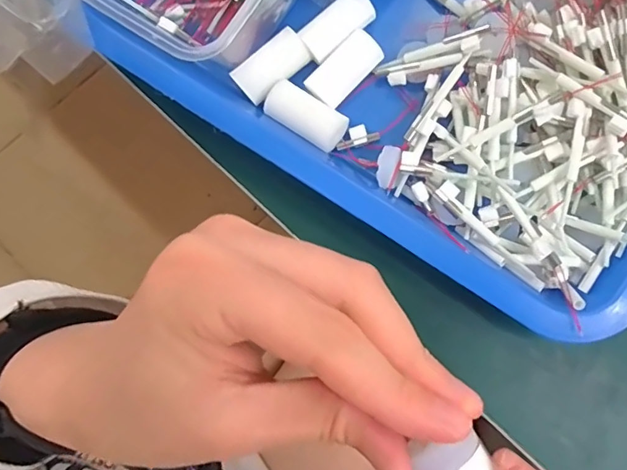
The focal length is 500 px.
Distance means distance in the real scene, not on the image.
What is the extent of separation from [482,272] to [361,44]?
12.9cm

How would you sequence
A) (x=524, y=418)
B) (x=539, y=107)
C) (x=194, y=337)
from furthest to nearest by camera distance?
(x=524, y=418)
(x=539, y=107)
(x=194, y=337)

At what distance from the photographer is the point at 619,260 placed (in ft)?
0.701

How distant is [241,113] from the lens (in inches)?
10.18

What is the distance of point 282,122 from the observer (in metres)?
0.256

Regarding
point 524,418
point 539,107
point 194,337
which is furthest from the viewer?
point 524,418

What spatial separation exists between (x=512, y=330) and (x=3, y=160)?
117.2 centimetres

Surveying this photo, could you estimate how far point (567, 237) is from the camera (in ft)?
0.730

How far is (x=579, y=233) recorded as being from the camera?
223 millimetres

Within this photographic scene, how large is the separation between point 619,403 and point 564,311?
61 mm

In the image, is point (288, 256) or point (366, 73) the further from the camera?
point (366, 73)

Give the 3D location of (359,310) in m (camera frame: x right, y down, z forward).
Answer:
(0.013, 0.021, 0.140)

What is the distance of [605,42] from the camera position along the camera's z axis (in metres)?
0.209

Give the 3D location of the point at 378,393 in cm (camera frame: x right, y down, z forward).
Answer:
(1.7, 3.9, 12.4)

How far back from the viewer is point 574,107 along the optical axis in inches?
8.36

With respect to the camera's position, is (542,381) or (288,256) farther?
(542,381)

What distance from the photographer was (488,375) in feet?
0.826

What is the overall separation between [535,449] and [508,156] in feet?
0.462

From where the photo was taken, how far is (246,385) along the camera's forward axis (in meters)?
0.140

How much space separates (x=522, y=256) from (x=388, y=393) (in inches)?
5.08

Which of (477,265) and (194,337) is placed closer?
(194,337)

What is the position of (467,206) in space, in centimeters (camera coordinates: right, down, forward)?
(7.5, -1.4, 23.3)

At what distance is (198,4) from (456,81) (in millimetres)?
142
